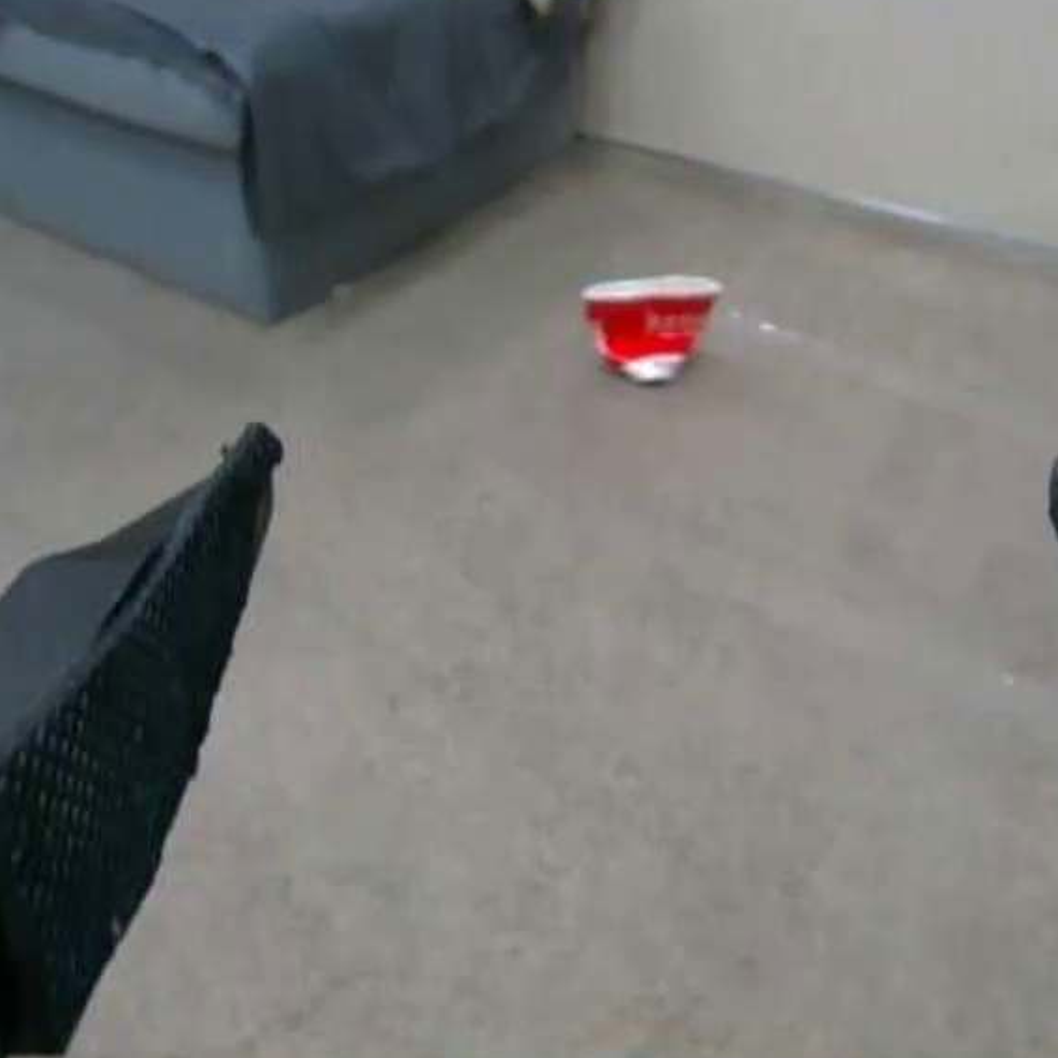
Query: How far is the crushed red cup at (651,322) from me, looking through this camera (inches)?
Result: 40.9
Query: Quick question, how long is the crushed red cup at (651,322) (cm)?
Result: 12.9
